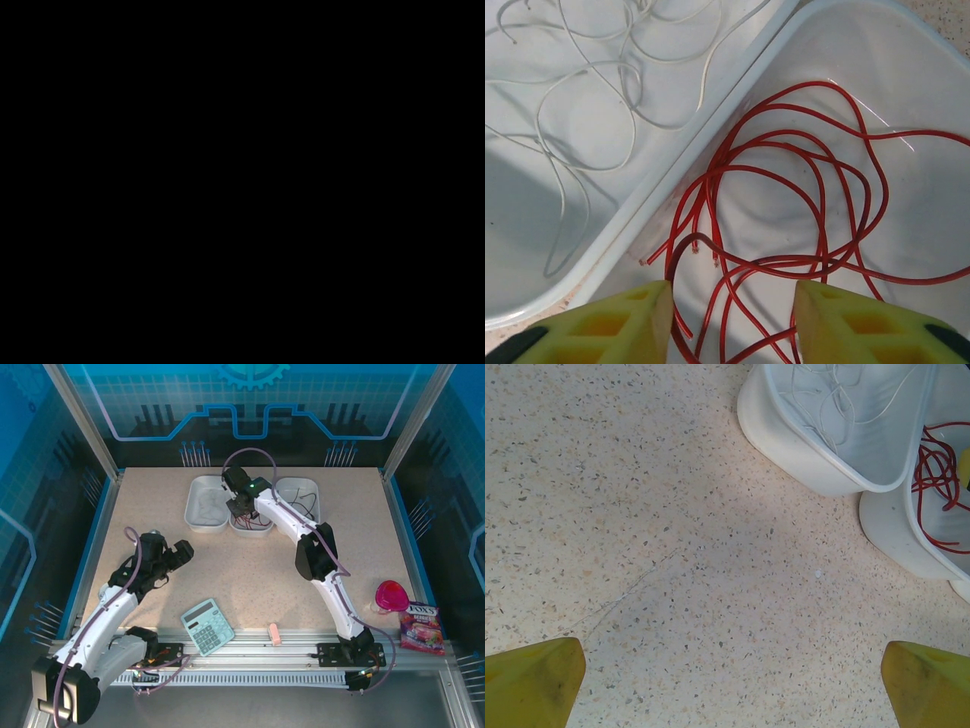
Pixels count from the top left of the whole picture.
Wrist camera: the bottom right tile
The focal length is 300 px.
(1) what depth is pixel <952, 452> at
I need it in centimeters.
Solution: It's roughly 40.2 cm from the lens.
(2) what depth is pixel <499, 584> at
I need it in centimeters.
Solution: It's roughly 17.3 cm from the lens.
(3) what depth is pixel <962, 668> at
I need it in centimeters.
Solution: It's roughly 7.1 cm from the lens.
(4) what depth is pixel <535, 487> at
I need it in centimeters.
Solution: It's roughly 18.8 cm from the lens.
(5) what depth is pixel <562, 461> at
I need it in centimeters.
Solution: It's roughly 19.8 cm from the lens.
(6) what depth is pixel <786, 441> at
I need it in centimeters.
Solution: It's roughly 23.0 cm from the lens.
